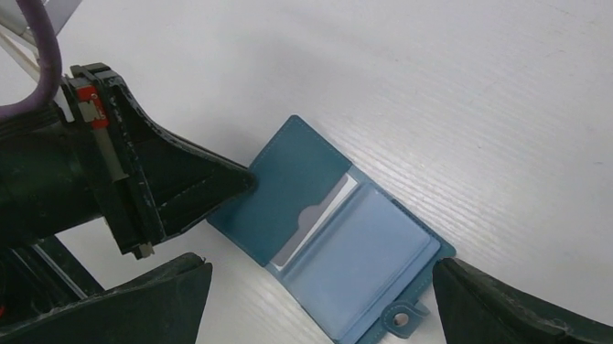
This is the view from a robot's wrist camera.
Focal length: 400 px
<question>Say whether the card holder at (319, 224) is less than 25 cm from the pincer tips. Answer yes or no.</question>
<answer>Yes</answer>
